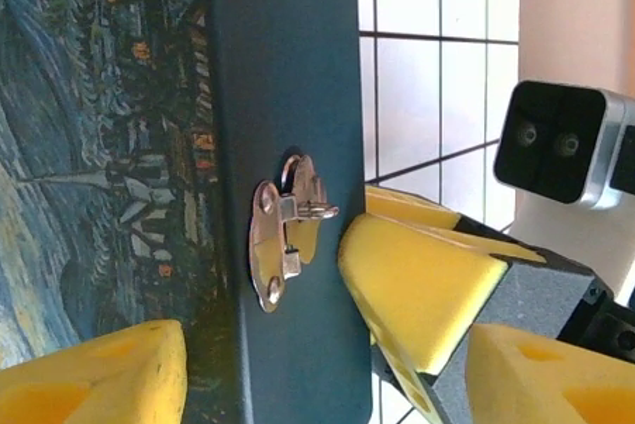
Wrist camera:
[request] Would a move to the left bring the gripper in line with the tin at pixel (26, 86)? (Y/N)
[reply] Y
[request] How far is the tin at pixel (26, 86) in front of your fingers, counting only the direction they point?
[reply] 25 millimeters
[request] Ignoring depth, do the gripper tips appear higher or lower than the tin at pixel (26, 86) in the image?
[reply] lower
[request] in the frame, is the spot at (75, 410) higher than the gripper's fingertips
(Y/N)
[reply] N
